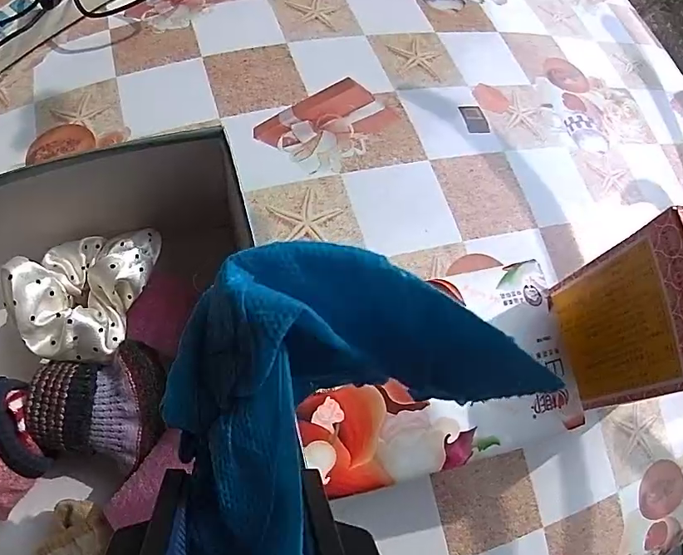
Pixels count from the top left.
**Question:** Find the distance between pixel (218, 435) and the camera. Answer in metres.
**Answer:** About 0.092 metres from the camera.

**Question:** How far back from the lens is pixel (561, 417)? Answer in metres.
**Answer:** Close to 0.242 metres.

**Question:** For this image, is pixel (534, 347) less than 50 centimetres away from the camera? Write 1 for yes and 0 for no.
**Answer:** 1

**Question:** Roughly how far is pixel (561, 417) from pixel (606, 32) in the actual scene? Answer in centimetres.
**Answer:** Roughly 45.0 centimetres.

